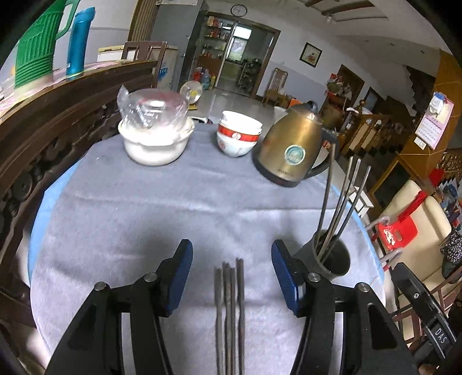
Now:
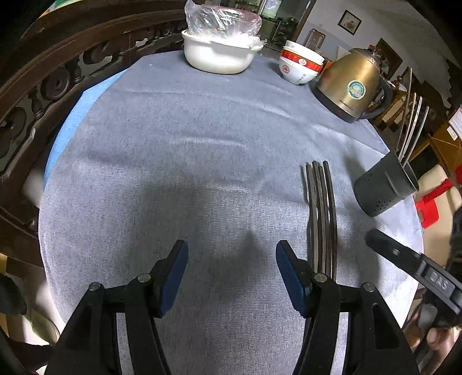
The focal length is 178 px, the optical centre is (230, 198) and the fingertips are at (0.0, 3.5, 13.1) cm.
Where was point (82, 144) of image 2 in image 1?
[49, 252]
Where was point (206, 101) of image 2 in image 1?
[135, 210]
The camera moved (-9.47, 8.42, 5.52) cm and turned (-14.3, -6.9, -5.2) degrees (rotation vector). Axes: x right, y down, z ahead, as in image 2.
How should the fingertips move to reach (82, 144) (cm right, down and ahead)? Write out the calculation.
In image 1: (49, 252)
Lens distortion: too large to triangulate
Depth by eye ≈ 15.7 cm
Right of the camera ≈ -18.6 cm
Down from the camera ≈ -6.8 cm
From the fingertips = (right, down, depth) - fingertips = (-18.6, -6.8, 15.7) - (0.0, 3.5, 13.1) = (-18.6, -10.3, 2.6) cm
If I closed now, would that point be between the fingertips? no
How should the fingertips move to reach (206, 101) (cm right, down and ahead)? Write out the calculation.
In image 1: (135, 210)
Lens distortion: too large to triangulate
Depth by eye ≈ 24.5 cm
Right of the camera ≈ -3.7 cm
Down from the camera ≈ -15.0 cm
From the fingertips = (right, down, depth) - fingertips = (-3.7, -15.0, 24.5) - (0.0, 3.5, 13.1) = (-3.7, -18.5, 11.4) cm
If I closed now, would that point be between the fingertips? no
